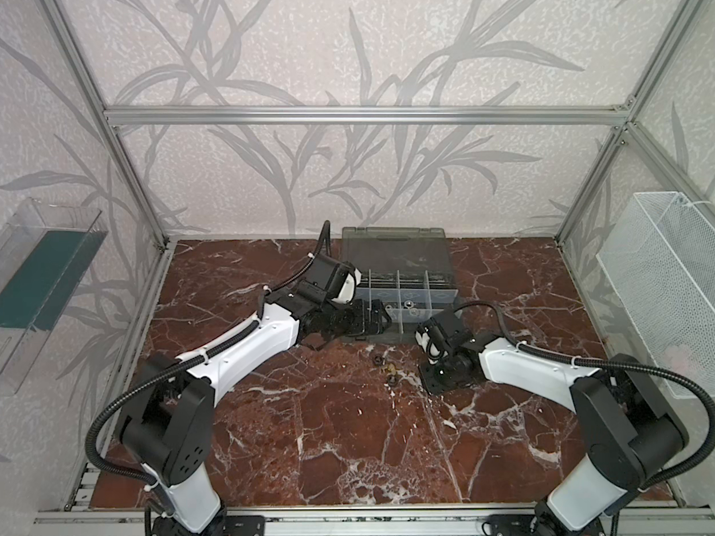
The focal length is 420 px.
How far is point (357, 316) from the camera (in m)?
0.779
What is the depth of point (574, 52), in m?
0.889
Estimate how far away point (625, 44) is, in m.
0.875
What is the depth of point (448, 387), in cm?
84.0
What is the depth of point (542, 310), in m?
1.083
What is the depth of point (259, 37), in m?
0.863
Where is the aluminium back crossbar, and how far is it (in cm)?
(380, 115), 99.0 cm
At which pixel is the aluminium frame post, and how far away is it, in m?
(589, 186), 1.114 m
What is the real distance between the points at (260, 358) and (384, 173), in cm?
70.6
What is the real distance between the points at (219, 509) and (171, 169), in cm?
82.2
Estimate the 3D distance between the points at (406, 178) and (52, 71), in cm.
81.6
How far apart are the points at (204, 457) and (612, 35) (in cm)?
106.8
